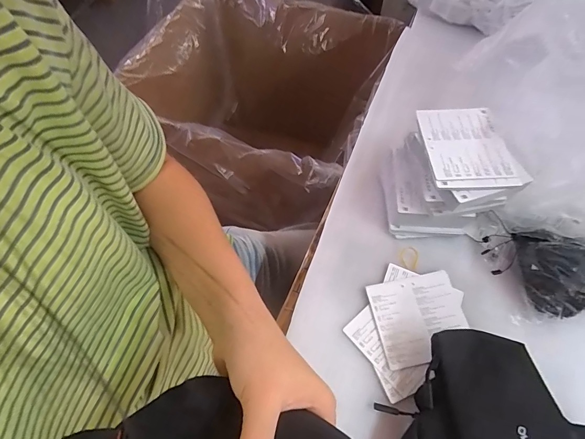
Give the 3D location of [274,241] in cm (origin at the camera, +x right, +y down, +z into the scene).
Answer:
(-3.0, 3.7, 58.3)

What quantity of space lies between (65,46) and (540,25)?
18.57 inches

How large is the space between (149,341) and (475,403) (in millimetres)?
293

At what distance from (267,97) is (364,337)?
3.189ft

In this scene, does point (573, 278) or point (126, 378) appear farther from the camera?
point (573, 278)

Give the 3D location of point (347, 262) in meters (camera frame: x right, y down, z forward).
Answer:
(0.068, 0.054, 0.439)

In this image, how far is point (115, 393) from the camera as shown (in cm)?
27.2

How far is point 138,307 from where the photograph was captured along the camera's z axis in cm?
30.0

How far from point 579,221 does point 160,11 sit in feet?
3.522

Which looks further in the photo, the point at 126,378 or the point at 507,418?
the point at 507,418

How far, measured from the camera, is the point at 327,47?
0.930 metres

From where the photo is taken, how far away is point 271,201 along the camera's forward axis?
32.22 inches

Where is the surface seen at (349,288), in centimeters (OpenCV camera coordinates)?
(6.7, 8.1, 41.8)

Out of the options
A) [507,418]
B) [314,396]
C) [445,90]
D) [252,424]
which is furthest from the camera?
[445,90]

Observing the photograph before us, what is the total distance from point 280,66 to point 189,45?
10.36 inches

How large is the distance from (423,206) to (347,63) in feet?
2.187

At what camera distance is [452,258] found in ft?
1.423

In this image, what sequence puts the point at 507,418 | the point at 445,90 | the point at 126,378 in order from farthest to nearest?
1. the point at 445,90
2. the point at 507,418
3. the point at 126,378

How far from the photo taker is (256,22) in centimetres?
95.8

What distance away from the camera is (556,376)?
372 mm

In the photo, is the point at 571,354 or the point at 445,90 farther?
the point at 445,90

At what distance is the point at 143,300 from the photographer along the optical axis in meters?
0.304

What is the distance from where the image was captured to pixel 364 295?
1.344 feet
